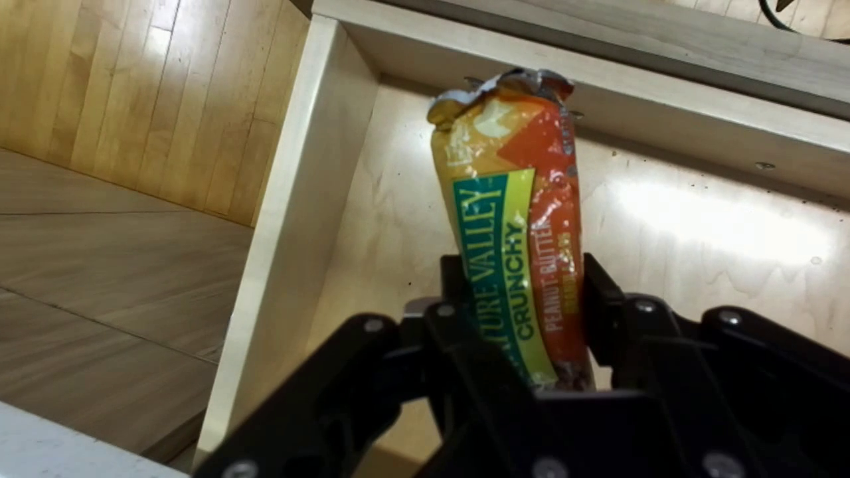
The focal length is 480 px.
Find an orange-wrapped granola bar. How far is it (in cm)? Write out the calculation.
Pixel: (512, 232)
Edges: (454, 236), (580, 227)
Span in the image = √((580 − 454)² + (236 − 227)²) = 126 px
Physical span ≈ 3.9 cm
Depth = focal length × physical span / span in the image = 480 × 3.9 / 126 = 14.9 cm
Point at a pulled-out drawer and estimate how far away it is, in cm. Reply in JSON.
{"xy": [309, 186], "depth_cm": 25.0}
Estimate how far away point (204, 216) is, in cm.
96.8
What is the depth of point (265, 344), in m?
0.257
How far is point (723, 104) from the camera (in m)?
0.199
